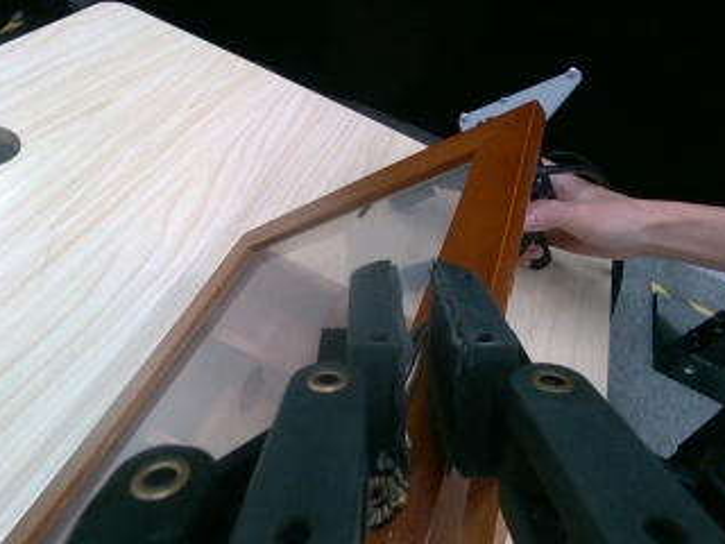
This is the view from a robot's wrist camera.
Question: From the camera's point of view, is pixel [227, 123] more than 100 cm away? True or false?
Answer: False.

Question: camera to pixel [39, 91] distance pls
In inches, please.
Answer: 16.6 in.

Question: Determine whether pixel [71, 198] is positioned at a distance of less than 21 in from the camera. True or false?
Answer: True.

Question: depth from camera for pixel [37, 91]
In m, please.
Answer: 0.422 m.

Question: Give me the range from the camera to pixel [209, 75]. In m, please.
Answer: 0.506 m.

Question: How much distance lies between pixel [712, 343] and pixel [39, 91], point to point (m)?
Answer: 1.643 m.

